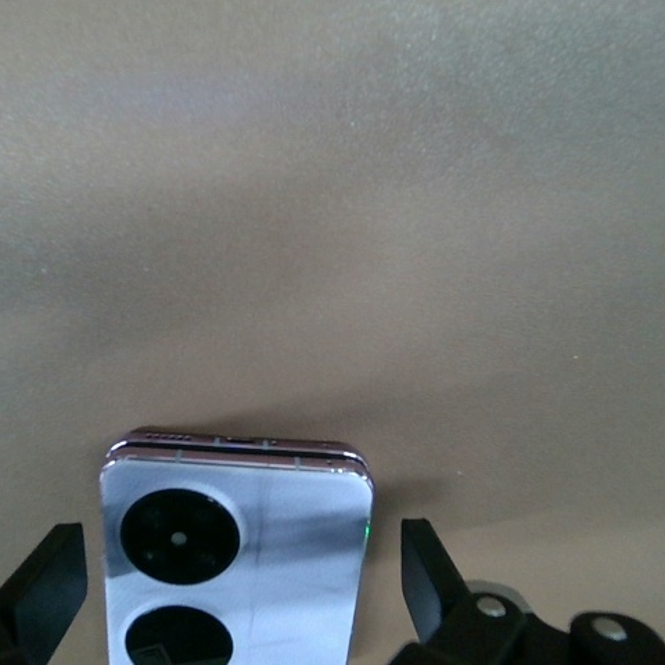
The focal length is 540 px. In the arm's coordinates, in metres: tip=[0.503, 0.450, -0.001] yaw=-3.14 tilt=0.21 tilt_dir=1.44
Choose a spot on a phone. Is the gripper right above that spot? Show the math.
Phone: pixel (237, 554)
Spot straight below the gripper: (243, 529)
Error right in the image ~ -0.001 m
Error up in the image ~ 0.006 m (measured in the arm's xy plane; from this camera angle, the point appears below the landing spot)
Image right, in the arm's axes = (cos(yaw), sin(yaw)) = (cos(-3.14), sin(-3.14)) = (-1.000, -0.002)
Image up, in the arm's axes = (-sin(yaw), cos(yaw)) = (0.002, -1.000)
Move = error right * image right + error up * image up = -0.001 * (-1.000, -0.002) + 0.006 * (0.002, -1.000) = (0.001, -0.006) m
Goal = tip + move = (0.503, 0.450) + (0.001, -0.006) = (0.504, 0.444) m
Length of the move = sqrt(0.001**2 + (-0.006)**2) = 0.006 m
Lined up (within 0.02 m)? 0.006 < 0.02, so yes
